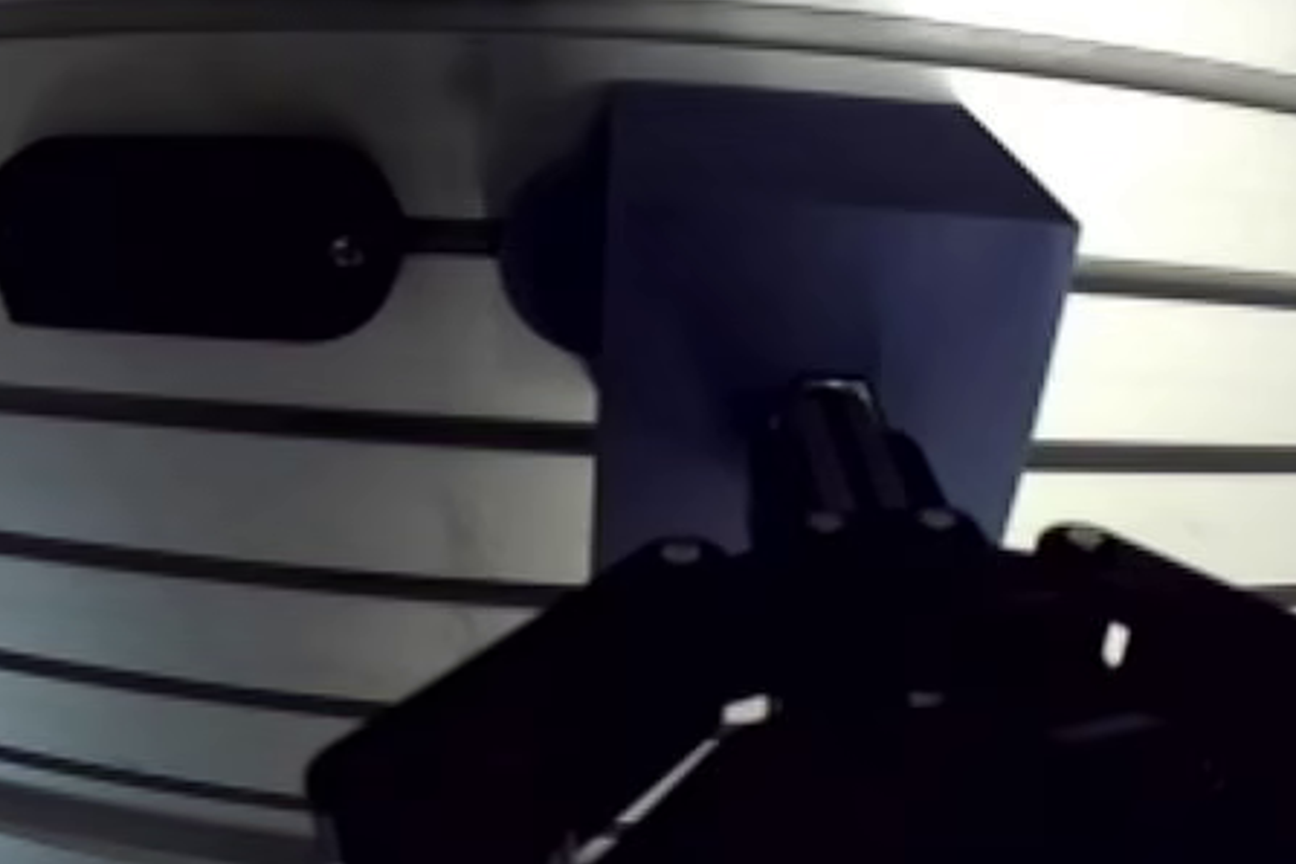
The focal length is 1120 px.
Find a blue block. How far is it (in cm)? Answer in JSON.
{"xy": [862, 259], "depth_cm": 16.7}
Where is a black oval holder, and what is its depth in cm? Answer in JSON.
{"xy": [181, 239], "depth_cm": 22.5}
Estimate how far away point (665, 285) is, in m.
0.169
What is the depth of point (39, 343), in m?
0.253
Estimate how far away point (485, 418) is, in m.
0.269
